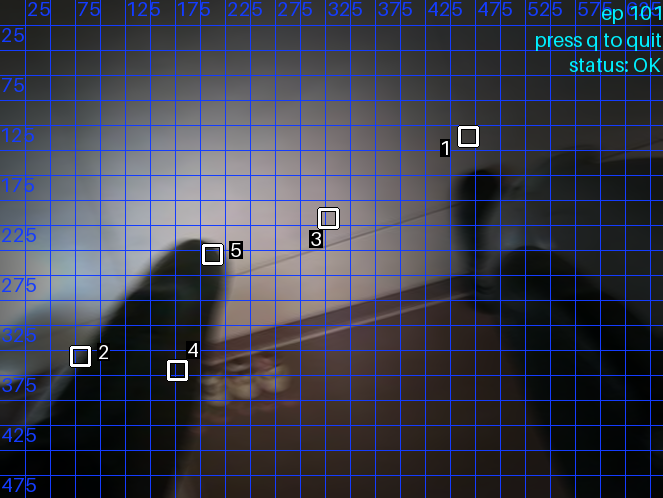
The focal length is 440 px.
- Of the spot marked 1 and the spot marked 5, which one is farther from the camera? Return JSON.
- {"answer": "spot marked 1"}
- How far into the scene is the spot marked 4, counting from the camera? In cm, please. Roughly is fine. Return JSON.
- {"answer_cm": 7}
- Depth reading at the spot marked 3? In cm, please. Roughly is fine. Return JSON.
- {"answer_cm": 61}
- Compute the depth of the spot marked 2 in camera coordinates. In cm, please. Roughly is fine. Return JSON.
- {"answer_cm": 6}
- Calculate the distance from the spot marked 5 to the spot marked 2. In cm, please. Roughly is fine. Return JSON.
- {"answer_cm": 4}
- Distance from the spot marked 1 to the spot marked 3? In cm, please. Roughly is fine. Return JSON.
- {"answer_cm": 21}
